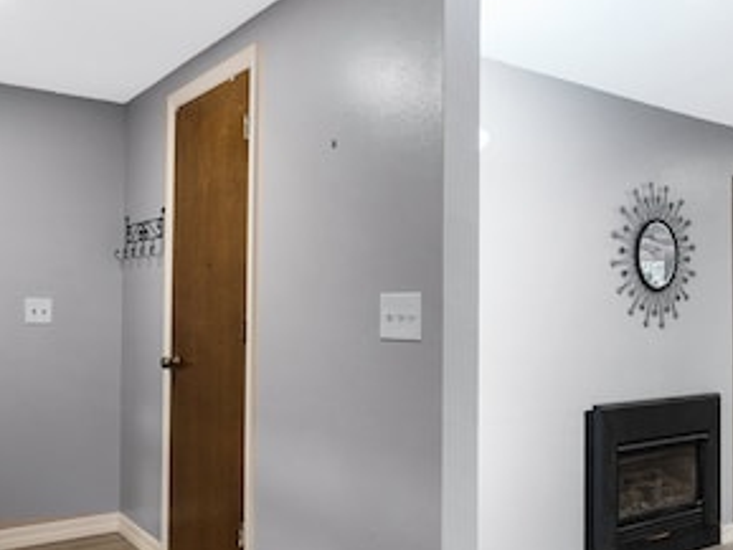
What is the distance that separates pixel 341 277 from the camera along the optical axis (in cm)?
225

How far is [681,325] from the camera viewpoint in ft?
12.8

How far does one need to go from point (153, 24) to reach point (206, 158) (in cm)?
55

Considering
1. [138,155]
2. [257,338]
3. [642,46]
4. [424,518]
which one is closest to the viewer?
[424,518]

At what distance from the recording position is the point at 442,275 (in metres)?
1.88

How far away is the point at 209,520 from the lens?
2.89 metres

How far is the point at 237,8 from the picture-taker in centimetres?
267

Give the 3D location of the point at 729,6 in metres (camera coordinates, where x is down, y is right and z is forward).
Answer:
(-0.95, 1.27, 2.72)

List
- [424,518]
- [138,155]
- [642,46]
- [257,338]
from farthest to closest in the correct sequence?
[138,155]
[642,46]
[257,338]
[424,518]

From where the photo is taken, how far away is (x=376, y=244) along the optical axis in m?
2.11

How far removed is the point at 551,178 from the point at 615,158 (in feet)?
1.53

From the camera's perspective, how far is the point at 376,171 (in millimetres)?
2132

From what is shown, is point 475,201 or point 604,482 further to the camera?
point 604,482

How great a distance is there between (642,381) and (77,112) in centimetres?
317

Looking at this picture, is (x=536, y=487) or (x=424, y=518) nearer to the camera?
(x=424, y=518)

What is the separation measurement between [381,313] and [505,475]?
1.43 meters

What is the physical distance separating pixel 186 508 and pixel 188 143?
5.17ft

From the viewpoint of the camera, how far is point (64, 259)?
3.67 meters

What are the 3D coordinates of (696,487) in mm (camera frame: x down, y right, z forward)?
(1123, 1716, 3942)

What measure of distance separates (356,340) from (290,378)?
1.23 feet

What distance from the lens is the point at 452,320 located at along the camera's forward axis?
6.19 feet

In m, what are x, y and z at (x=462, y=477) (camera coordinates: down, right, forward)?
(0.52, 0.24, 1.89)
